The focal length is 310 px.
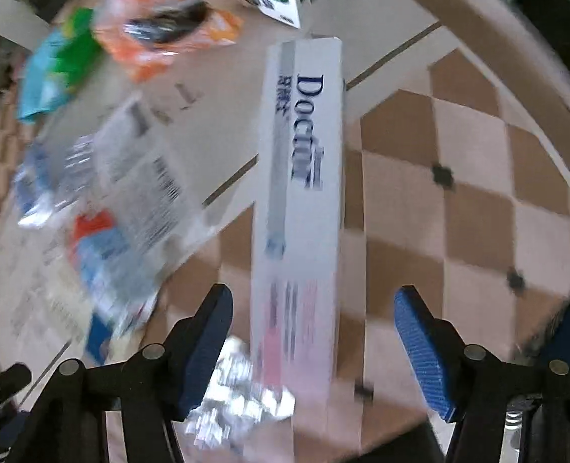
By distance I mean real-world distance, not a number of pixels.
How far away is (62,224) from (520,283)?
1.263 feet

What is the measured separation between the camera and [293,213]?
0.579 feet

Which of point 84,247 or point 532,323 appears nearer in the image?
point 532,323

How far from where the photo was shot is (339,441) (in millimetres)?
177

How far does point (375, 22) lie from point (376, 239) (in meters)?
0.148

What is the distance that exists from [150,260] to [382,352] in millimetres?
172

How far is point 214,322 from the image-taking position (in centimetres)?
9.8

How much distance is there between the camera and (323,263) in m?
0.172

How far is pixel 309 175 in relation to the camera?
6.88 inches

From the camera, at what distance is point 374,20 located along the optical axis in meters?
0.173

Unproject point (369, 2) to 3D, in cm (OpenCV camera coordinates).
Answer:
(5.8, -16.5, 17.4)

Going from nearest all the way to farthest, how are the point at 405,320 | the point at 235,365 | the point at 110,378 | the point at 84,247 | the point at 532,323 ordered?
the point at 110,378
the point at 405,320
the point at 532,323
the point at 235,365
the point at 84,247

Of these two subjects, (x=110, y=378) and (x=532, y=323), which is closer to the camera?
(x=110, y=378)

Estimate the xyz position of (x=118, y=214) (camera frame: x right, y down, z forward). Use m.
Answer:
(-0.137, -0.012, 0.229)

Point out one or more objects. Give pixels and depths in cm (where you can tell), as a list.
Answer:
- orange bag (153,20)
- foil blister pack (234,402): 19.6 cm
- blue pouch (46,75)

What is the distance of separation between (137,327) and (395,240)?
20.4cm

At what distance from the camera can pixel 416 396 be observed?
16.4cm

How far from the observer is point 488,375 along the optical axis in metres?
0.061
